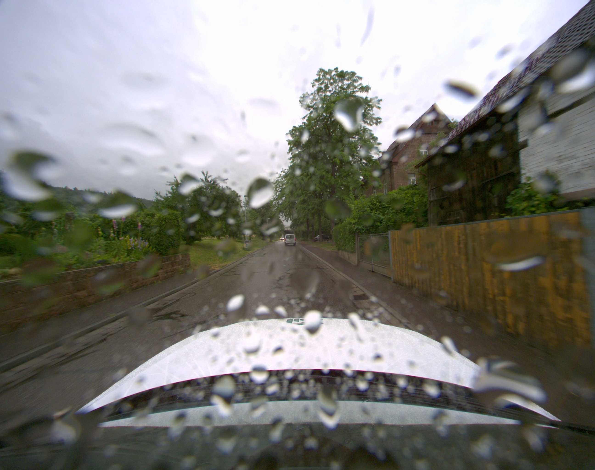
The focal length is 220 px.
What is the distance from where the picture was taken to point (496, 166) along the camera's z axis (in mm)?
6361

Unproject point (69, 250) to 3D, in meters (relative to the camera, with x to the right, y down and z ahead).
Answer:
(-6.74, 0.49, 6.45)

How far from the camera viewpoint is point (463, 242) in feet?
12.6

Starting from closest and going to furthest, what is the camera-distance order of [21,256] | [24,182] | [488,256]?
[488,256], [21,256], [24,182]

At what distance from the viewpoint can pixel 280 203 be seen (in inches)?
1924

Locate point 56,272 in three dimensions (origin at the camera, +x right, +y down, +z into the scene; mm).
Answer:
(-5763, 904, 5224)

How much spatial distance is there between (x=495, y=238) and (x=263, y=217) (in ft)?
190

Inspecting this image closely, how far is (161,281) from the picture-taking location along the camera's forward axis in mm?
8100

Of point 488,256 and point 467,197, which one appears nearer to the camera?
point 488,256

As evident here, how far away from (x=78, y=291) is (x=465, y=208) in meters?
11.5

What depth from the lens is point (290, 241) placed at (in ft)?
112

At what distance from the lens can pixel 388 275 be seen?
23.3 ft

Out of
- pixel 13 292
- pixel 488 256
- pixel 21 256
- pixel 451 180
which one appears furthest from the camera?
pixel 451 180

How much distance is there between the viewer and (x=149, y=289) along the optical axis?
682 cm

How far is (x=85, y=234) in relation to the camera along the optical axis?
7970mm

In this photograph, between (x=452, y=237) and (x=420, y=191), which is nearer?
(x=452, y=237)

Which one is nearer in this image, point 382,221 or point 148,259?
point 148,259

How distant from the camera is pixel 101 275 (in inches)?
234

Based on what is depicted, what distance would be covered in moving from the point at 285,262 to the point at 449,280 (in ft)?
30.5

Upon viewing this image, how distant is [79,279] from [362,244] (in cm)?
955

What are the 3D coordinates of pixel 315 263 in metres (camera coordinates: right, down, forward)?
(0.79, 1.59, 12.24)

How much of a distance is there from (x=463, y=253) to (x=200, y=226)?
739 inches

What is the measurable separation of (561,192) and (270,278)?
7.81 meters
